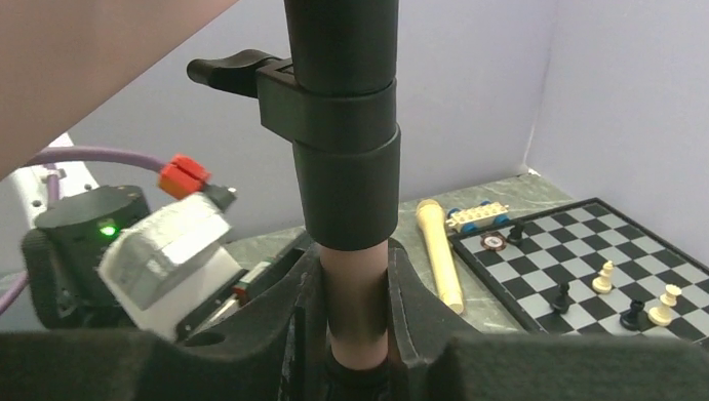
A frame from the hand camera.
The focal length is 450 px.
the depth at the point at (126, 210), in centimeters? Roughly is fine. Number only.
25
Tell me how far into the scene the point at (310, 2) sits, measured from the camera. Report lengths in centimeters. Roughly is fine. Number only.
8
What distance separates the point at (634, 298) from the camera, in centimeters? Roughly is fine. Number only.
58
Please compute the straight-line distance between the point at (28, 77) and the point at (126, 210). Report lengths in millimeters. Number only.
170
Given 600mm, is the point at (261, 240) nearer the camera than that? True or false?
false
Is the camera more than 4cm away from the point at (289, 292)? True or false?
true
